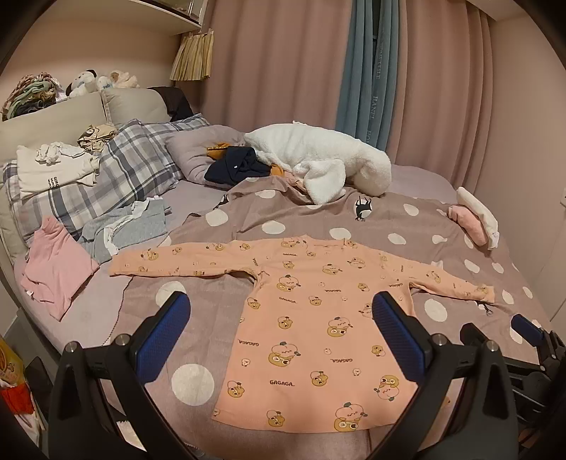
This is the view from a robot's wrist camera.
The depth gap between the spot at <370, 170> and the farther spot at <378, 66> is 33 centimetres.
Straight-line distance, the spot at <381, 171> to the polka-dot duvet near <318, 219>: 28 centimetres.
Seen from the camera, the spot at <304, 230> lies at a depth of 61 centimetres.
In this image, the depth of the spot at <207, 101> is roughly 131 centimetres.
